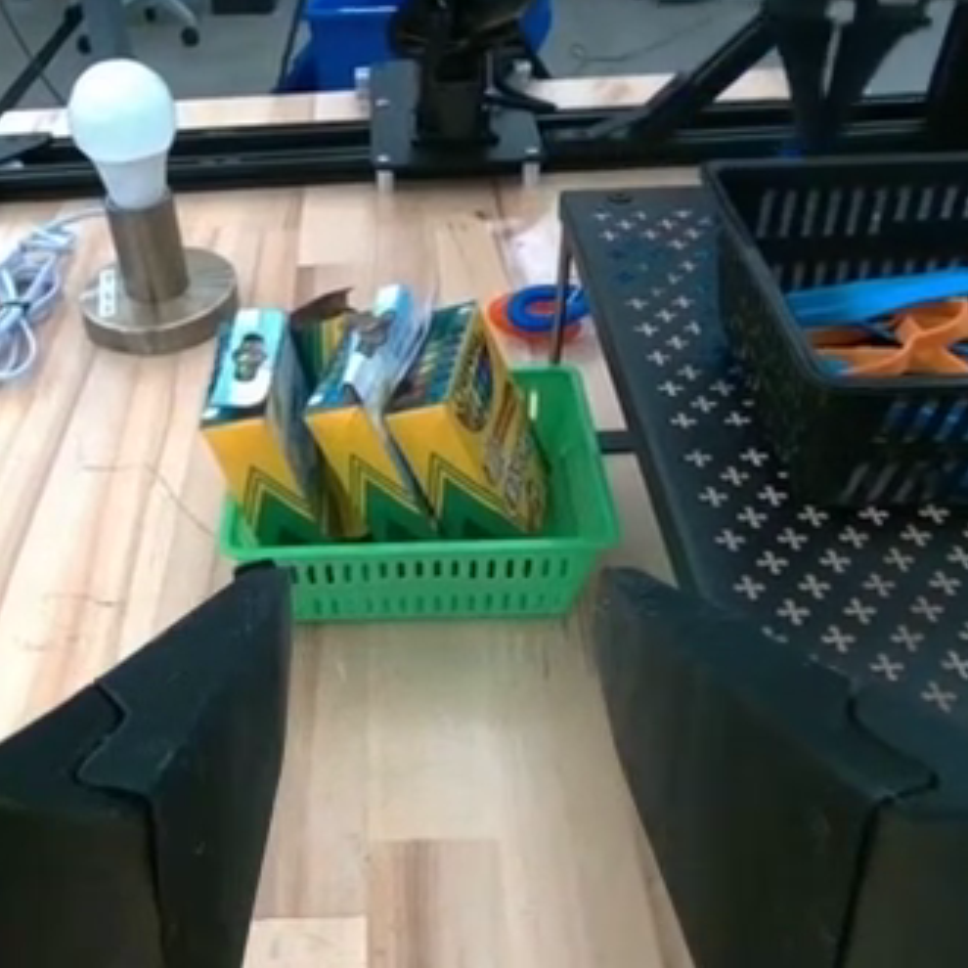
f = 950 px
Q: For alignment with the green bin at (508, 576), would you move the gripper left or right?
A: Looks like right.
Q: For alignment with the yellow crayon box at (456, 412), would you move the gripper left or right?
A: Looks like right.
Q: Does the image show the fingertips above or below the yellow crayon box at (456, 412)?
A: The fingertips appear below the yellow crayon box at (456, 412) in the image.
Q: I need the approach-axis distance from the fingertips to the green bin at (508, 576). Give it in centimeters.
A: Something like 24.1 centimeters.
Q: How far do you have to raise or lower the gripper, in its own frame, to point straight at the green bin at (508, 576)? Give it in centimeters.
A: Shift 12.0 centimeters down.
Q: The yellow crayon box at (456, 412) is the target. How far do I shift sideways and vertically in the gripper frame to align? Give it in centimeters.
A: It's 2.4 centimeters right and 5.4 centimeters down.
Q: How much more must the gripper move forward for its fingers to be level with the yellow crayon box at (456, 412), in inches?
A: 9.8 inches more.
